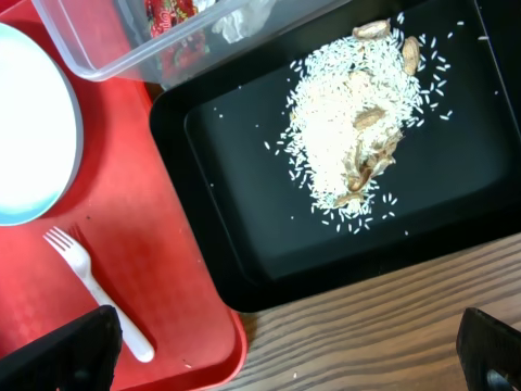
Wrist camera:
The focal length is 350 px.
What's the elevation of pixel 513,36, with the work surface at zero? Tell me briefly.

It's 2.3 centimetres up.

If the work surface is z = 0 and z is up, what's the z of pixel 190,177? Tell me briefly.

It's 1.8 centimetres up.

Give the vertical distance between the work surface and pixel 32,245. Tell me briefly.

Its height is 0.0 centimetres.

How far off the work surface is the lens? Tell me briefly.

The camera is at 29.2 centimetres.

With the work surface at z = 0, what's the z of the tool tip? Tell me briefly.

I'd estimate 20.5 centimetres.

